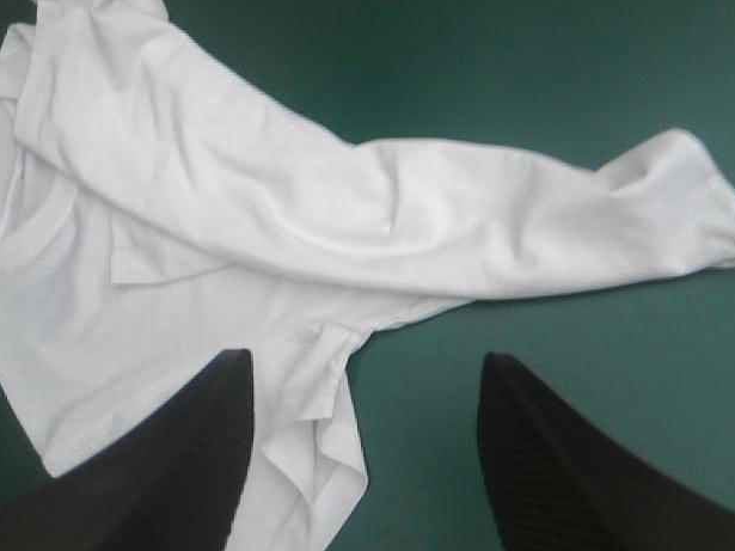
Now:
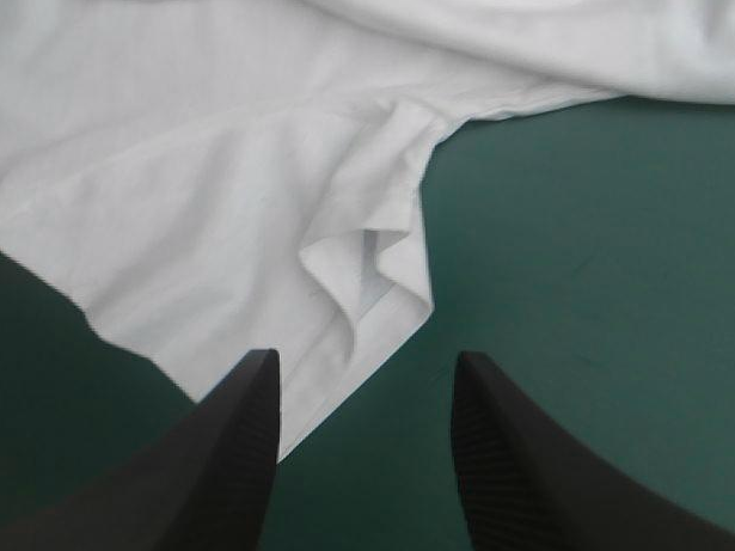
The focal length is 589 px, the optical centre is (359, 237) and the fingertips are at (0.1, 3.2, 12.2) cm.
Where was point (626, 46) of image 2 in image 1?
[466, 269]
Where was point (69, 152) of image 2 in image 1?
[105, 397]
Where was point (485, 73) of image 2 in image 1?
[381, 299]
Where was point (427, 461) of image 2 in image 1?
out of view
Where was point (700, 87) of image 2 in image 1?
[517, 288]
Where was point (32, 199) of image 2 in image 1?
[79, 436]
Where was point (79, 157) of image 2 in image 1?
[111, 399]
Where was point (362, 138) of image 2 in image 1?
[303, 355]
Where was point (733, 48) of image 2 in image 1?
[531, 261]
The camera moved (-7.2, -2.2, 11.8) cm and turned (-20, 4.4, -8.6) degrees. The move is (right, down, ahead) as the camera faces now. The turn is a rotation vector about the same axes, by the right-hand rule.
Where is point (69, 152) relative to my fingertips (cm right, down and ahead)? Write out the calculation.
In image 1: (105, 397)
Lens distortion: small
Without the rotation = (105, 397) rotated by (20, -4.4, 8.6) degrees = (49, 147)
Disparity in x = 49 - 69 = -20 px
Pixels from centre = 49 - 359 = -310 px
Depth = (focal length * move right - pixels from centre * move ahead) / disparity = (589 * (-7.2) - (-310) * 11.8) / (-20) = (-4240.8 - (-3658)) / (-20) = -582.8 / (-20) = 29.1 cm
Right of the camera ~ -14.1 cm
Down from the camera ~ -4.1 cm
Offset = (right, down, depth) - fingertips = (-14.1, -4.1, 29.1) - (0.1, 3.2, 12.2) = (-14.2, -7.3, 16.9) cm
Between the fingers? no
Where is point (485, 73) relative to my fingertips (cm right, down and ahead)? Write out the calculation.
In image 1: (381, 299)
Lens distortion: small
Without the rotation = (381, 299) rotated by (20, -4.4, 8.6) degrees = (342, 90)
Disparity in x = 342 - 485 = -143 px
Pixels from centre = 342 - 359 = -17 px
Depth = (focal length * move right - pixels from centre * move ahead) / disparity = (589 * (-7.2) - (-17) * 11.8) / (-143) = (-4240.8 - (-200.6)) / (-143) = -4040.2 / (-143) = 28.3 cm
Right of the camera = (x - centre x) * depth / focal length = (485 - 359) * 28.3 / 589 = 6.1 cm
Down from the camera = (y - centre y) * depth / focal length = (73 - 237) * 28.3 / 589 = -7.9 cm
Offset = (right, down, depth) - fingertips = (6.1, -7.9, 28.3) - (0.1, 3.2, 12.2) = (6.0, -11.1, 16.1) cm
Between the fingers? no
